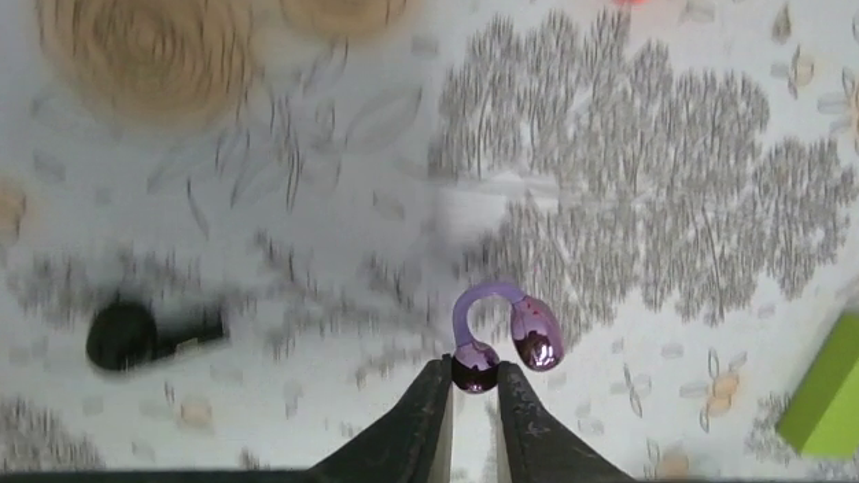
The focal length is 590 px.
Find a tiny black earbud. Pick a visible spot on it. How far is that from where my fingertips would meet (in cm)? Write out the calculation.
Where the fingertips would meet: pixel (473, 374), depth ≈ 14.9 cm
Tiny black earbud: pixel (129, 342), depth ≈ 13.5 cm
Forward = object depth − fingertip depth = 13.5 − 14.9 = -1.4 cm
Right of the fingertips ≈ -7.9 cm
Down from the fingertips ≈ -0.9 cm
Total distance = √(forward² + right² + down²) = √((-1.4)² + (-7.9)² + (-0.9)²) = 8.1 cm
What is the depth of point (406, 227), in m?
0.147
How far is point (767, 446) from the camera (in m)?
0.215
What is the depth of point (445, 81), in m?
0.134
